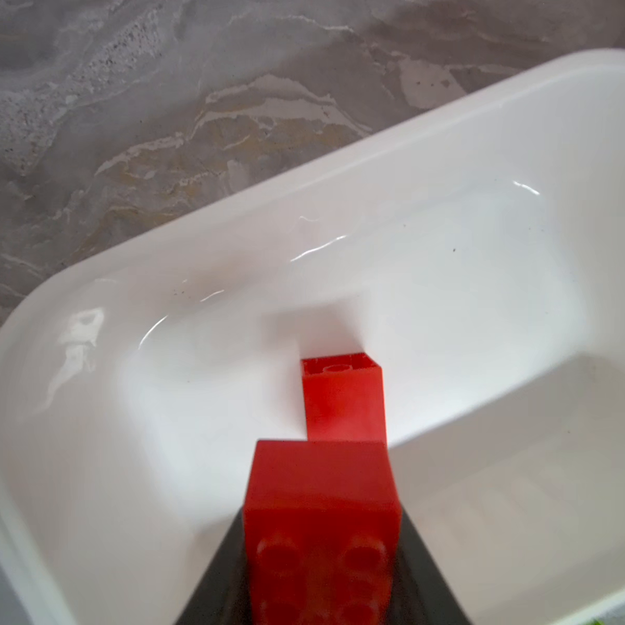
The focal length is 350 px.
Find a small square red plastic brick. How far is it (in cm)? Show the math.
Position in the image: (323, 509)
Endpoints: (244, 532), (399, 532)
Span in pixels = 399 - 244 = 155 px
Actual span ≈ 3.1 cm
Depth = focal length * actual span / span in pixels = 350 * 3.1 / 155 = 7.0 cm
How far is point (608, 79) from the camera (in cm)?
9.8
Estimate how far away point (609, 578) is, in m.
0.125
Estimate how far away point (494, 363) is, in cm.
17.3
